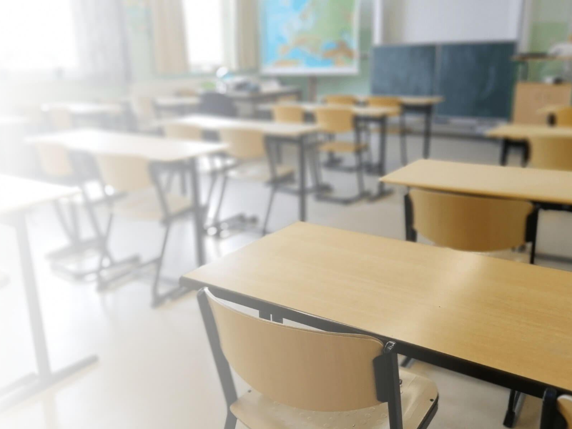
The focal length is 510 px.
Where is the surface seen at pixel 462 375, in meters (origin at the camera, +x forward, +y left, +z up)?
(1.91, -0.66, -0.61)

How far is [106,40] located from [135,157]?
4146mm

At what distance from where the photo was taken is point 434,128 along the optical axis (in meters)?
7.47

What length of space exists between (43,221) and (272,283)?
11.0 feet

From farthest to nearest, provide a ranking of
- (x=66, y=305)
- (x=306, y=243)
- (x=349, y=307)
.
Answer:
1. (x=66, y=305)
2. (x=306, y=243)
3. (x=349, y=307)

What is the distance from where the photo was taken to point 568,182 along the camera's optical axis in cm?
187

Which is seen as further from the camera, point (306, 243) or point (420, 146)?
point (420, 146)

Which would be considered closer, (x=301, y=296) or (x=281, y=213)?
(x=301, y=296)

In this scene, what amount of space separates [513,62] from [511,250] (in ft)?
14.7

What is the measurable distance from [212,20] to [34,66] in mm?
2942

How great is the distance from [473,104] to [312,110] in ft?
10.2

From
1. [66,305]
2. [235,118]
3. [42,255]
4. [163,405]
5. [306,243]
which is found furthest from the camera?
[235,118]

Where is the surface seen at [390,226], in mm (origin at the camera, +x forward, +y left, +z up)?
(3579, -734, -87)

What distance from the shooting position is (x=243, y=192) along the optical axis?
4568mm

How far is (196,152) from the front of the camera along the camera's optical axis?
2.63 m

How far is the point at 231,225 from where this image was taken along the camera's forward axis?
3.63m

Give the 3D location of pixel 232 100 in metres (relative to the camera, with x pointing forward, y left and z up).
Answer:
(5.85, 0.61, 1.31)

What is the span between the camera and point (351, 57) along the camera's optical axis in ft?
24.6

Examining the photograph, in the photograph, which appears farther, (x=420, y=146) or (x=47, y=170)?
(x=420, y=146)

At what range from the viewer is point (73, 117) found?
16.1 feet

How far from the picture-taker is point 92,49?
230 inches

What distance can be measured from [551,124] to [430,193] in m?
2.72

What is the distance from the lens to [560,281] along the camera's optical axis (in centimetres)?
109
